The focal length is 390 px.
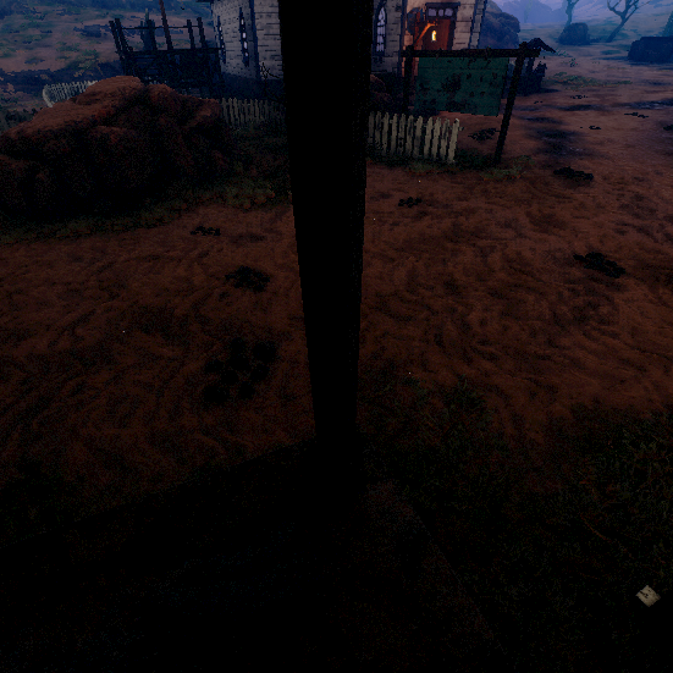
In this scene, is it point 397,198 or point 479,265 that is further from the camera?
point 397,198

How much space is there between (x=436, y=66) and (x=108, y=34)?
36.6 meters

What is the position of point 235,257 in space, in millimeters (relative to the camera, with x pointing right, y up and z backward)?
(-1537, 1200, -5800)

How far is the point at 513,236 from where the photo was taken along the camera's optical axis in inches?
247

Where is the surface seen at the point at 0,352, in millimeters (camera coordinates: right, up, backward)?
(-3595, -168, -3996)

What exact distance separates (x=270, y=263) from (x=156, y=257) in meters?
1.81

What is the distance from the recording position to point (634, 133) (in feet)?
39.7

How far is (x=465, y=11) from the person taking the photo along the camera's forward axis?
1888 centimetres

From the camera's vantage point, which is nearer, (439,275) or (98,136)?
(439,275)

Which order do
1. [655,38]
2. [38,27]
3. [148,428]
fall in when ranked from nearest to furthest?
[148,428] < [38,27] < [655,38]

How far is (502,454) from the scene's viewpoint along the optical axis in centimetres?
306

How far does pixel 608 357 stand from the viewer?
3.99 m

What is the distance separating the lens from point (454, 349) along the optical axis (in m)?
4.07

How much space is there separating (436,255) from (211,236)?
366 centimetres

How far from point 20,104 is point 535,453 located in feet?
106

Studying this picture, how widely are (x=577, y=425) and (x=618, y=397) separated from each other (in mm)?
573

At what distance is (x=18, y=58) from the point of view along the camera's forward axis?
2714 centimetres

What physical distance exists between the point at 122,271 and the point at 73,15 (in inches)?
1808

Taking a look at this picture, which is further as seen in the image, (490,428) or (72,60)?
(72,60)

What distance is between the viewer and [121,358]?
3.94 meters

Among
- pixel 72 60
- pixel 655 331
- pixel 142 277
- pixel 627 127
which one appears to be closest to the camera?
pixel 655 331

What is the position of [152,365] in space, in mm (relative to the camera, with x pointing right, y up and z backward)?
(-1868, -294, -3858)

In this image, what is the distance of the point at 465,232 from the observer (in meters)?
6.43
